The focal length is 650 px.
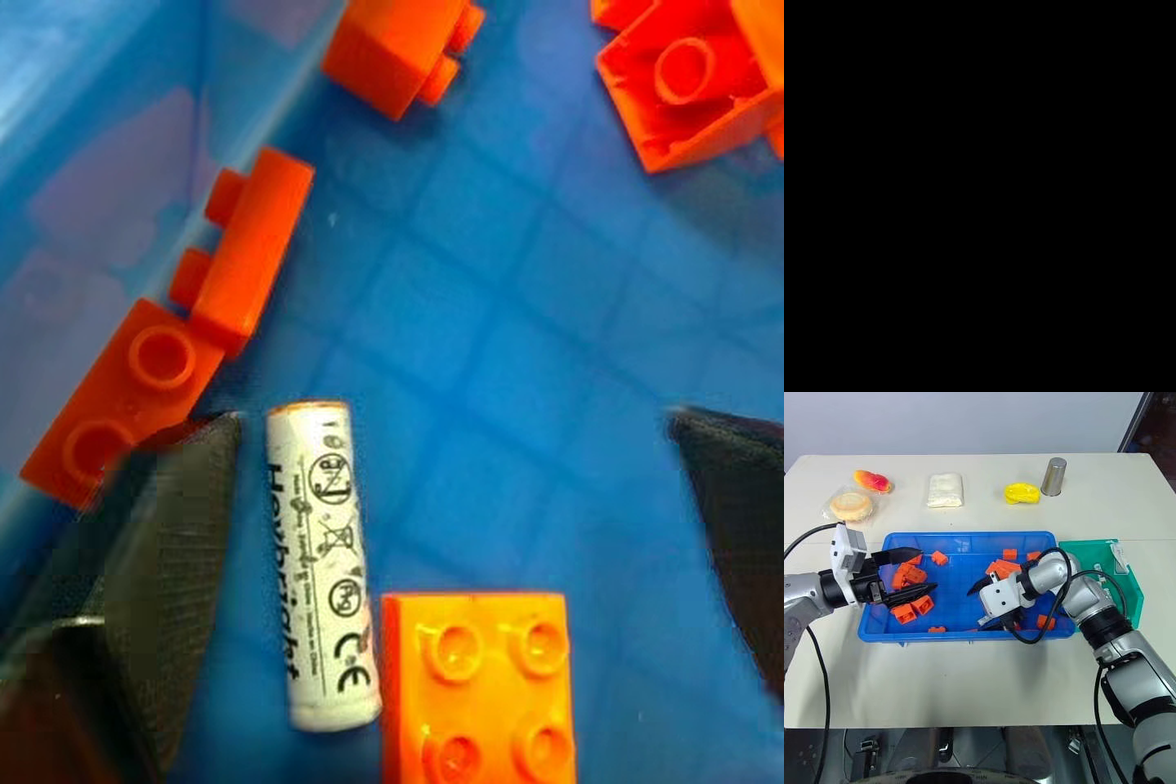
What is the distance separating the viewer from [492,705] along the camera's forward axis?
10.1 cm

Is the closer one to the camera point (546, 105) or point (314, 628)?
point (314, 628)

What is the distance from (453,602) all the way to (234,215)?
0.069 metres

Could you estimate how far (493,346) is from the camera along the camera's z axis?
12.8 cm

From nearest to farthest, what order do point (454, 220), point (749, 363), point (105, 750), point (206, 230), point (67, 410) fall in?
point (105, 750) → point (67, 410) → point (206, 230) → point (454, 220) → point (749, 363)

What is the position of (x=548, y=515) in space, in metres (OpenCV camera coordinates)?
(0.029, 0.023, 0.123)

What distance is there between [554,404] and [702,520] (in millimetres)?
42

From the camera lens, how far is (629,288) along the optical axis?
14.7cm

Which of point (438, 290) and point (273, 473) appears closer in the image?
point (273, 473)

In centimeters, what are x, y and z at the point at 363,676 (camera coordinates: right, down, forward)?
(-0.4, 4.2, 9.5)

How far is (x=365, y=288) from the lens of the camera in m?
0.119

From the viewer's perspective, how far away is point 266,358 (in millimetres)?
108

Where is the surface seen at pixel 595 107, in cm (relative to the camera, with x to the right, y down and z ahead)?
(4.9, -6.8, 15.6)

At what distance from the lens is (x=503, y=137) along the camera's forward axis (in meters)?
0.142

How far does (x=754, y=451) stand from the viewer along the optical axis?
0.080m

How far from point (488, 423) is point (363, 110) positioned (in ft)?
0.218

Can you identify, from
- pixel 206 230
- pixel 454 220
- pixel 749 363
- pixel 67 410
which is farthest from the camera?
pixel 749 363

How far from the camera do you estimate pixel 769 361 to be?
16.2cm

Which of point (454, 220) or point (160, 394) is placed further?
point (454, 220)

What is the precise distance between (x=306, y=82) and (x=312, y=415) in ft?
0.217

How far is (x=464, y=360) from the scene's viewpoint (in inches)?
4.89

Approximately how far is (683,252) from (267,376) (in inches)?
4.26

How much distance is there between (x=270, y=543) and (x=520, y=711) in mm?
48
